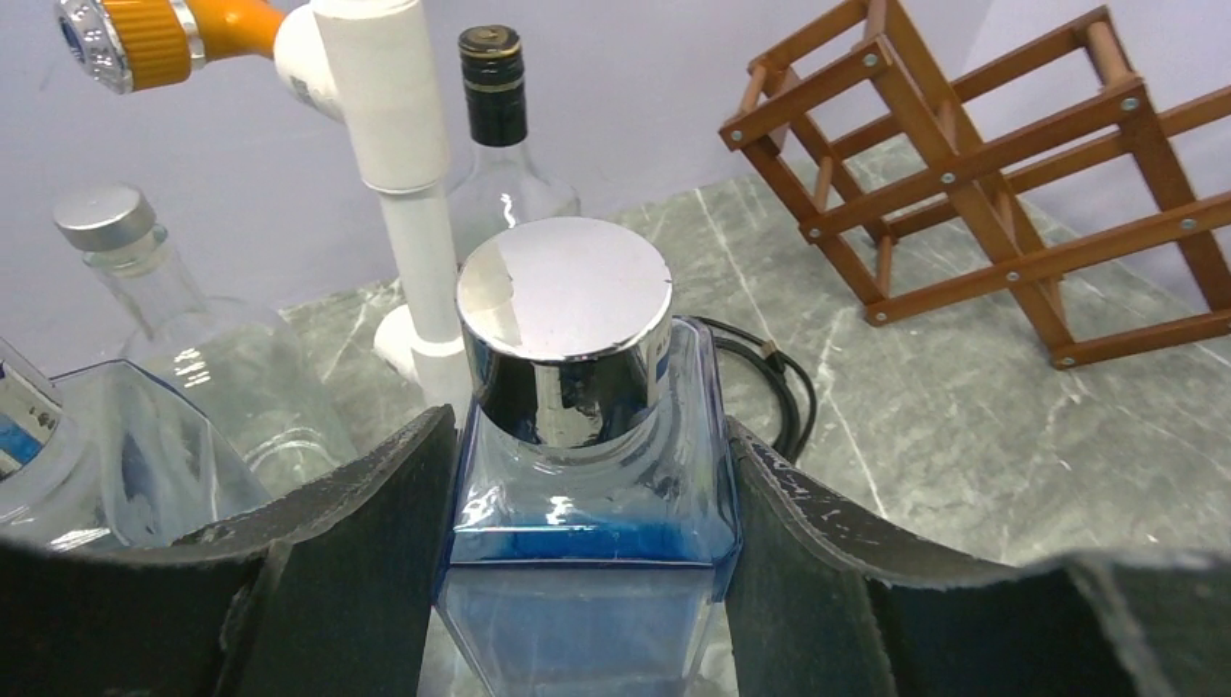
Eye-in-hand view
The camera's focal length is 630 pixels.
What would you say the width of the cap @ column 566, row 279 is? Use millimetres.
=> 31
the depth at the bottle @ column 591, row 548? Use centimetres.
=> 10.5
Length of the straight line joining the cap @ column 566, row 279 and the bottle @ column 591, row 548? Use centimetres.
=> 4.5
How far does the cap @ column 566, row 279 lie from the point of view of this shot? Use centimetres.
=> 9.8
